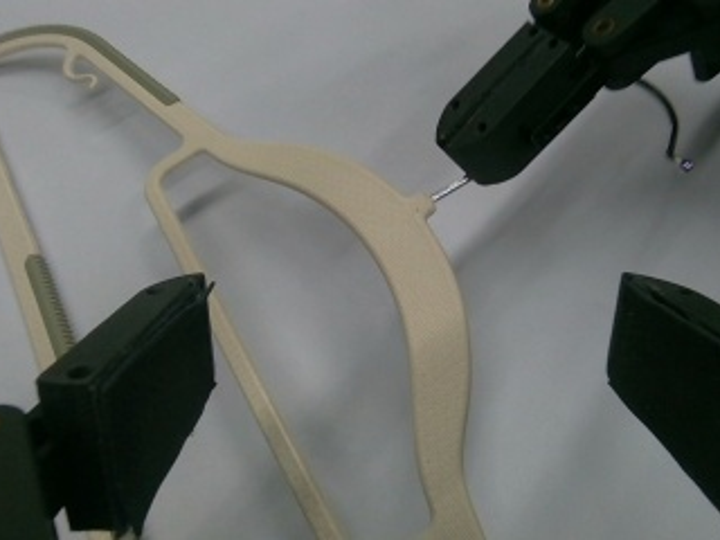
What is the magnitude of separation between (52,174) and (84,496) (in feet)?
0.601

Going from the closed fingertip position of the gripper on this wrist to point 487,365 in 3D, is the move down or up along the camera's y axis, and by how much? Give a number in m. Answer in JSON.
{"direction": "down", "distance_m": 0.025}

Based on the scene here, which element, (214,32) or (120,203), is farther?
(214,32)

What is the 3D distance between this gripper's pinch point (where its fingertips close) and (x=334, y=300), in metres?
0.066

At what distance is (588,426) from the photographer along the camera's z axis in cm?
15.7

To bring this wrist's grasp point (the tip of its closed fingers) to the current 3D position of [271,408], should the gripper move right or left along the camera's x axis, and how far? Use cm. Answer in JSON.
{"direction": "left", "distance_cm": 3.8}

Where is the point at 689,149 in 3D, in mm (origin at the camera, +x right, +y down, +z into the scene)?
(158, -58, 231)

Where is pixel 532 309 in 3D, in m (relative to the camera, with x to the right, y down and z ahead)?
(0.063, 0.015, 0.180)

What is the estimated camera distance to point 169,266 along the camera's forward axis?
182mm

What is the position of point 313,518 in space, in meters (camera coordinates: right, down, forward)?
(-0.013, 0.070, 0.138)

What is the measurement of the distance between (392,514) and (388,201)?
93 mm

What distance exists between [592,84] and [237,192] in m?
0.135

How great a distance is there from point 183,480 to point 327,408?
0.047 metres

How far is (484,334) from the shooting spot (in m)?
0.173

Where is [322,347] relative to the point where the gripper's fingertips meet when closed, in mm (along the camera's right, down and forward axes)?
(-22, 19, 54)

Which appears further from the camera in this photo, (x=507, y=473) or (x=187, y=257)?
(x=187, y=257)

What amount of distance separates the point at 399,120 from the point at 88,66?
159 millimetres

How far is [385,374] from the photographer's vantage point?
16.2 cm

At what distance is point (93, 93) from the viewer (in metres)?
0.233

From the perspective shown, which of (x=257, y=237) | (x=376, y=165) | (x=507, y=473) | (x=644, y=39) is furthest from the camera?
(x=376, y=165)

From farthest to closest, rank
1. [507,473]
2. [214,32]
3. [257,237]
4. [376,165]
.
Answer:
[214,32] → [376,165] → [257,237] → [507,473]

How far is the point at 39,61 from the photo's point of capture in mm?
245

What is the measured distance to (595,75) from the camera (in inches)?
5.28

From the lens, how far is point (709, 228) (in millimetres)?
205

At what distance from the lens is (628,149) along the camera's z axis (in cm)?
22.9

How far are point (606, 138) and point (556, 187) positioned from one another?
4.6cm

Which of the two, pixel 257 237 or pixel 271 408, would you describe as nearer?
pixel 271 408
